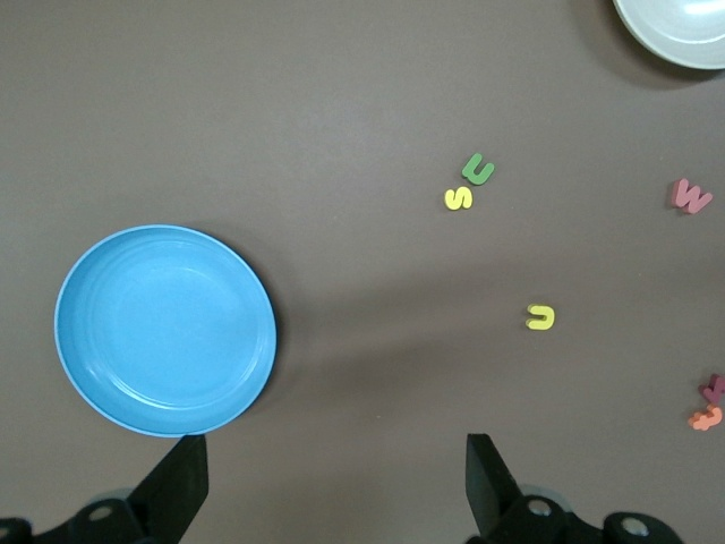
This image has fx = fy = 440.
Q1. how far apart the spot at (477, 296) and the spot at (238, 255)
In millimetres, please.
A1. 229

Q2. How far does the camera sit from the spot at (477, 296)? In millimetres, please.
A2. 421

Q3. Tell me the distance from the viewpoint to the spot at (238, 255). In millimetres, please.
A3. 410

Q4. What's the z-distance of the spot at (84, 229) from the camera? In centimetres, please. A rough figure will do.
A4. 40

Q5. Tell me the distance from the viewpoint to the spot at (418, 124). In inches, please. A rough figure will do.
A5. 16

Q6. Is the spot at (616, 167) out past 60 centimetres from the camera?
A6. no

